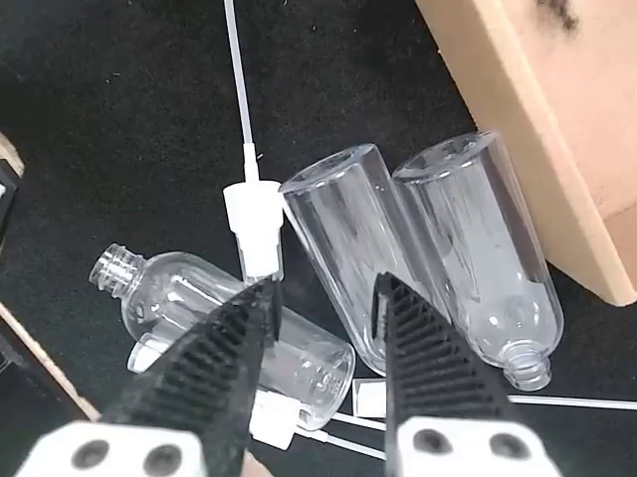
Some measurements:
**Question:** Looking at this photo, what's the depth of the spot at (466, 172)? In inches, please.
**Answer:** The depth is 6.1 inches.

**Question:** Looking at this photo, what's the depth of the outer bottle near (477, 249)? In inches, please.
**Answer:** The depth is 6.6 inches.

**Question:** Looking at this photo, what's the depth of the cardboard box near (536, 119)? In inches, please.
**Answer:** The depth is 5.1 inches.

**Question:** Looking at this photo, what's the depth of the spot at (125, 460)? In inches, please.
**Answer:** The depth is 2.8 inches.

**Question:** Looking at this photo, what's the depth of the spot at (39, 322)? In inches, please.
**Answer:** The depth is 8.2 inches.

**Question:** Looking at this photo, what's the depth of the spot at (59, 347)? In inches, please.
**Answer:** The depth is 8.4 inches.

